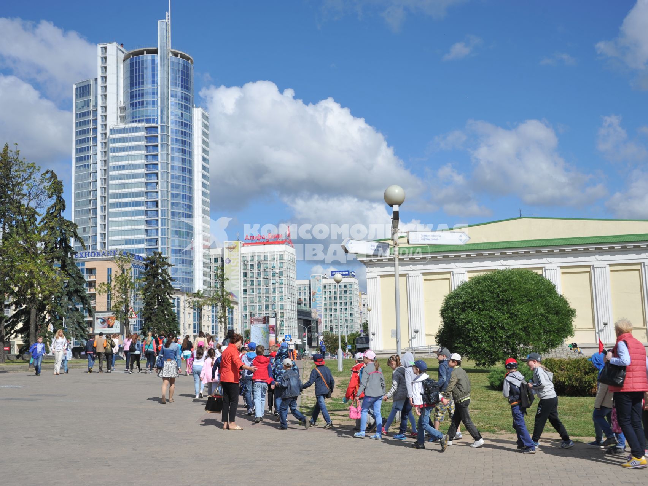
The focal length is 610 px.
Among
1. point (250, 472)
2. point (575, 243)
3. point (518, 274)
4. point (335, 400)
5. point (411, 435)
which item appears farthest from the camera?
point (575, 243)

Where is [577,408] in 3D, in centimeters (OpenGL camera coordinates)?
(672, -438, -1624)

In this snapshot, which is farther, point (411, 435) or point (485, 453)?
point (411, 435)

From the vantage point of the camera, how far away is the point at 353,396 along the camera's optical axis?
1264 cm

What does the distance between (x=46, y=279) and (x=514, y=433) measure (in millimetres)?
34858

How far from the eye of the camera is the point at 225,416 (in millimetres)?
12892

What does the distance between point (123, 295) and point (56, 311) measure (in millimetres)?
22746

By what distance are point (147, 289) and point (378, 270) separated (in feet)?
94.2

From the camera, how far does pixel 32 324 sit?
1603 inches

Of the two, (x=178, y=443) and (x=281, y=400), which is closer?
(x=178, y=443)

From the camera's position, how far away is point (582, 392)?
19.5 meters

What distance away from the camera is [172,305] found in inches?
2975

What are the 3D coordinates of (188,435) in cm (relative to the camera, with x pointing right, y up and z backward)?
(-261, -371, -1180)

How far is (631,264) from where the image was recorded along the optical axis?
187ft

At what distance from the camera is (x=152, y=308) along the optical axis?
72569 mm

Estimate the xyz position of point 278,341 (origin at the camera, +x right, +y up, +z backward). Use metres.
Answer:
(-2.61, -5.61, -34.93)

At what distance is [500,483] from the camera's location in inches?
314

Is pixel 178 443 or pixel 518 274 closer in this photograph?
pixel 178 443

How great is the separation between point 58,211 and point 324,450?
41.9m

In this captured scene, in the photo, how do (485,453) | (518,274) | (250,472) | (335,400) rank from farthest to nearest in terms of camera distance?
(518,274) → (335,400) → (485,453) → (250,472)

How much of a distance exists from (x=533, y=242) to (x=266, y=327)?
1086 inches

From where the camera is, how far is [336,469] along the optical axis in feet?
28.9

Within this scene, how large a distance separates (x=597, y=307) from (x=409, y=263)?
17565mm
